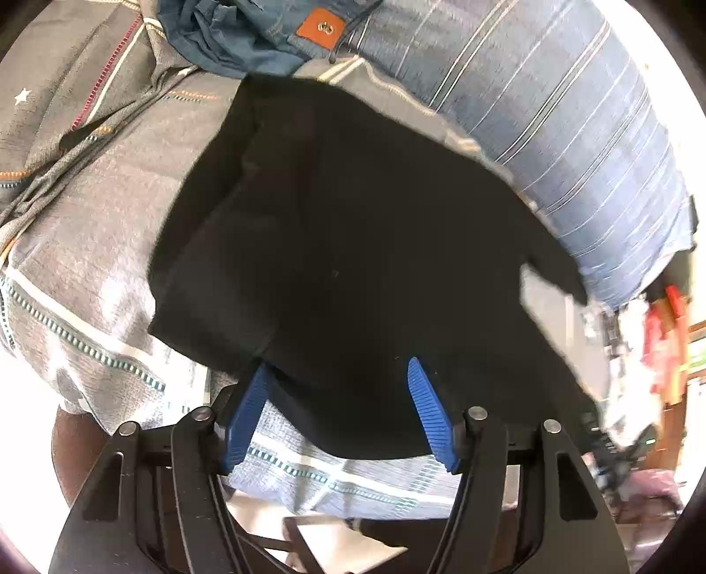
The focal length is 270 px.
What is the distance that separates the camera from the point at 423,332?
0.17 m

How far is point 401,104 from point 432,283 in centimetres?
24.5

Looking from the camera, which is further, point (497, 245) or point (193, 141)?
point (497, 245)

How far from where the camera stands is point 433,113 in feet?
1.01

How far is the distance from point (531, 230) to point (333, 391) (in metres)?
0.29

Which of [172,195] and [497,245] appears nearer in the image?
[172,195]

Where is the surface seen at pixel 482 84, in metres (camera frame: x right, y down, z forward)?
(0.212, -0.307, 0.279)

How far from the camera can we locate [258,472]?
133 mm

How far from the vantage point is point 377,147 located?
0.18m

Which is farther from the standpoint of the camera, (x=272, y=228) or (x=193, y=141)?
(x=193, y=141)

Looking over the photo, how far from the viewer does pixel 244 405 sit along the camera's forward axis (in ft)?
0.26

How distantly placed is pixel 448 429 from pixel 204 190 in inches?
5.61

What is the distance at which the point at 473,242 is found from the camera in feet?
0.66

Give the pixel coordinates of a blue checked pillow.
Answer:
(551,115)

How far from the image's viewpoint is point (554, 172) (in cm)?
34.1

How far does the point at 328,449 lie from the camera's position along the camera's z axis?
13.6 cm

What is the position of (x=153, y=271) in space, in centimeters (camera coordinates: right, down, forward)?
(-9.0, -0.9, 10.8)

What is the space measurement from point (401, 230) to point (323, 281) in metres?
0.07
